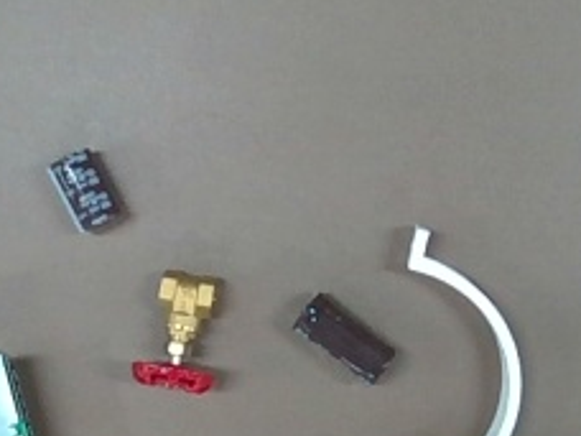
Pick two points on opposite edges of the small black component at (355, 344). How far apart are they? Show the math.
Real size ≈ 6.2 cm
Edges: (307, 308), (386, 368)
Apparent size = √((386 - 307)² + (368 - 308)²) = 99 px
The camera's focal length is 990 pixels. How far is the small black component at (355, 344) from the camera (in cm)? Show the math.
Depth = focal length × real size / apparent size = 990 × 6.2 / 99 = 62.0 cm
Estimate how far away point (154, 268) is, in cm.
64.0
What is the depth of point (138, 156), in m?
0.631
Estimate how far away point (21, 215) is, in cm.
64.1
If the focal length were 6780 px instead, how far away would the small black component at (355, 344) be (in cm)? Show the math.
Depth = focal length × real size / apparent size = 6780 × 6.2 / 99 = 424.6 cm
